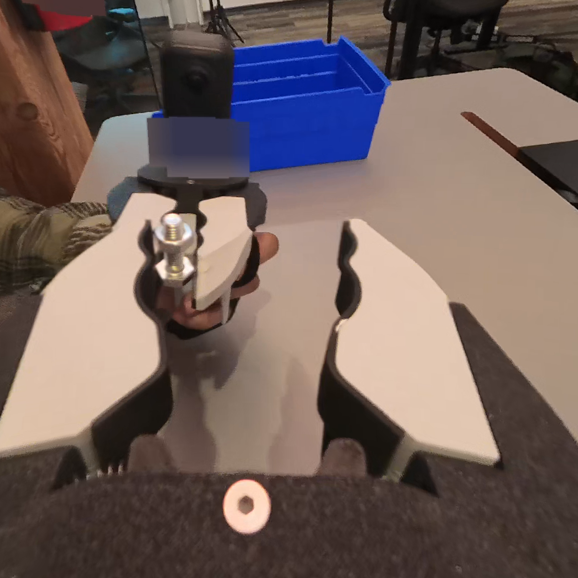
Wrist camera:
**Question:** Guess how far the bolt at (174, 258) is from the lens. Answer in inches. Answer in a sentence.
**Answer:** The camera sees the bolt at (174, 258) at a depth of 5.7 in.

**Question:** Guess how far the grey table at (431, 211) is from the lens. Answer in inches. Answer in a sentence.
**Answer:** The camera sees the grey table at (431, 211) at a depth of 17.1 in.

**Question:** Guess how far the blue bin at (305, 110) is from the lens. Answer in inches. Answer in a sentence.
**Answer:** The camera sees the blue bin at (305, 110) at a depth of 17.0 in.

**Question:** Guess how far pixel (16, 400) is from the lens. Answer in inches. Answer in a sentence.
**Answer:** The camera sees pixel (16, 400) at a depth of 2.5 in.

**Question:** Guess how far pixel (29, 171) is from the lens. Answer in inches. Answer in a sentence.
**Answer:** The camera sees pixel (29, 171) at a depth of 26.9 in.

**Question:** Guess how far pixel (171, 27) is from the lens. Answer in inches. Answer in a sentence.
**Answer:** The camera sees pixel (171, 27) at a depth of 151.8 in.

